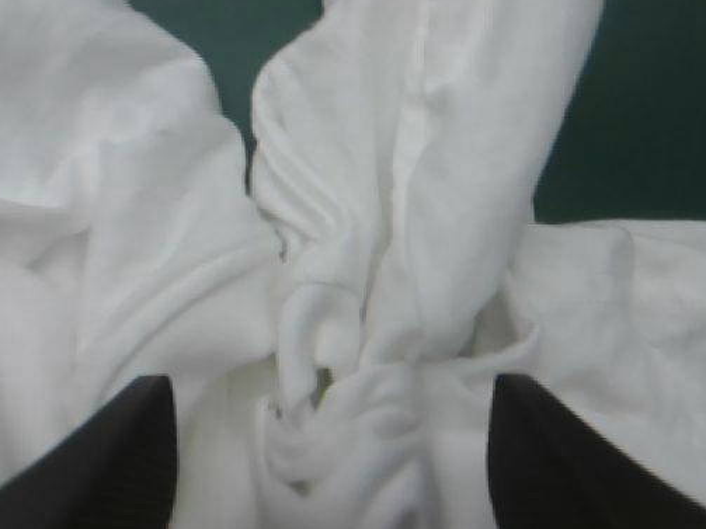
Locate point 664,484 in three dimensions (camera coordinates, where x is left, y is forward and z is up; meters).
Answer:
(-0.037, 0.086, -0.026)

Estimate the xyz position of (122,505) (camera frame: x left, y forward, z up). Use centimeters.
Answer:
(3.1, 9.3, -3.2)

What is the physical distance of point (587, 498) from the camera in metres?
0.082

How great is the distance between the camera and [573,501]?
87 mm

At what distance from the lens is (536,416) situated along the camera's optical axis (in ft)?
0.331

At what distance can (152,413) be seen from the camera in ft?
0.341

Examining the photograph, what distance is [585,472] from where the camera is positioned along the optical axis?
8.7cm

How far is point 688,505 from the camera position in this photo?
81 mm

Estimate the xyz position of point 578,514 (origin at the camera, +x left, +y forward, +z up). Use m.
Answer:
(-0.027, 0.085, -0.029)

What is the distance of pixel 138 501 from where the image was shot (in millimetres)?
99

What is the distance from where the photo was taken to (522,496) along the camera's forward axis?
0.104 metres

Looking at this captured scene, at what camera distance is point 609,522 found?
0.077m
